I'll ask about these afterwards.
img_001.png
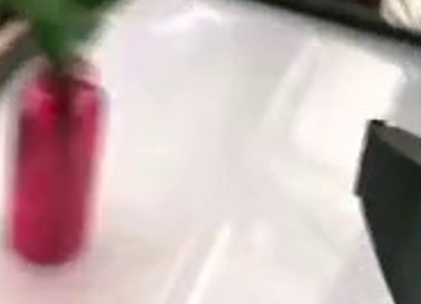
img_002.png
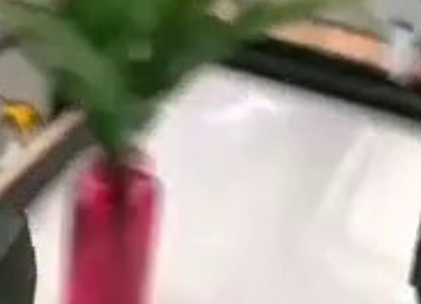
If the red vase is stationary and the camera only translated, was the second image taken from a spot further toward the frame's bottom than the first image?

No.

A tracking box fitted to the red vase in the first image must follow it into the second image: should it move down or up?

Down.

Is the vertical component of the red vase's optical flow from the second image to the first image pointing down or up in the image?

Up.

